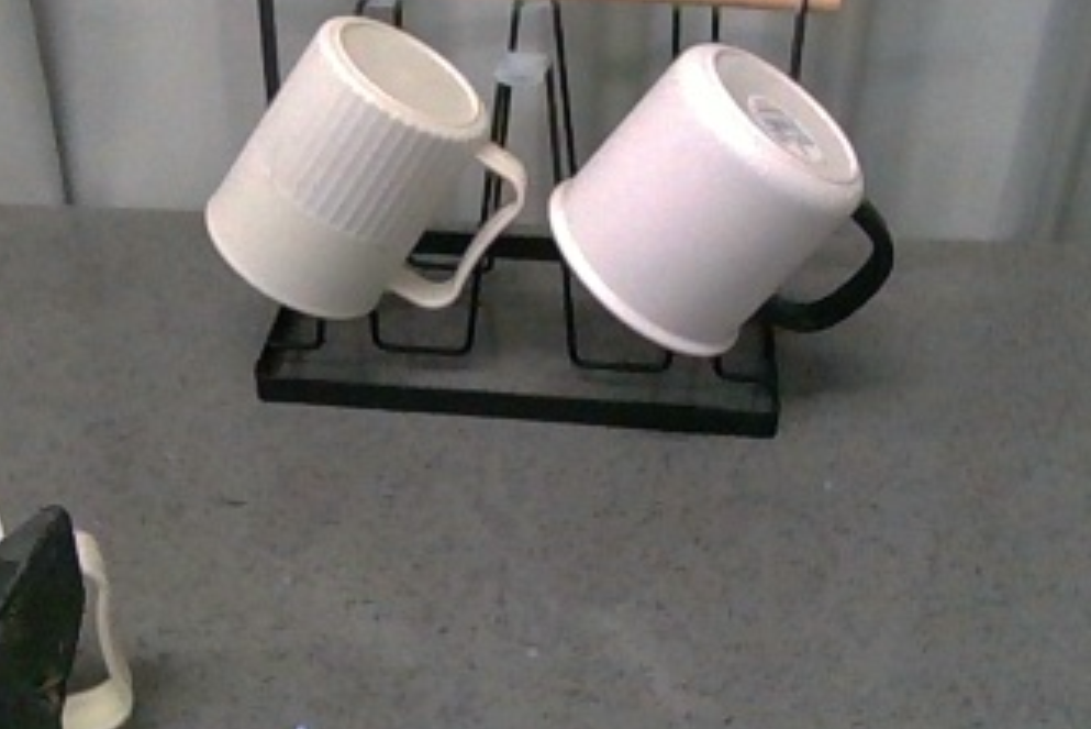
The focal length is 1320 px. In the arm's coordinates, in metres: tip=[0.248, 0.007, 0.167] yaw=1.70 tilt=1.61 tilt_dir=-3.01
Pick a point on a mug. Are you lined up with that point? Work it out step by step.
Mug: at (370, 133)
Where the gripper would land if lowered straight down: below the image
Error right in the image ~ -0.056 m
Error up in the image ~ 0.368 m
Image right, in the arm's axes = (cos(yaw), sin(yaw)) = (cos(1.70), sin(1.70)) = (-0.129, 0.992)
Image up, in the arm's axes = (-sin(yaw), cos(yaw)) = (-0.992, -0.129)
Move = error right * image right + error up * image up = -0.056 * (-0.129, 0.992) + 0.368 * (-0.992, -0.129) = (-0.358, -0.103) m
Goal = tip + move = (0.248, 0.007) + (-0.358, -0.103) = (-0.110, -0.096) m
Distance to move = sqrt((-0.358)**2 + (-0.103)**2) = 0.373 m
Lined up (within 0.02 m)? 0.373 >= 0.02, so no
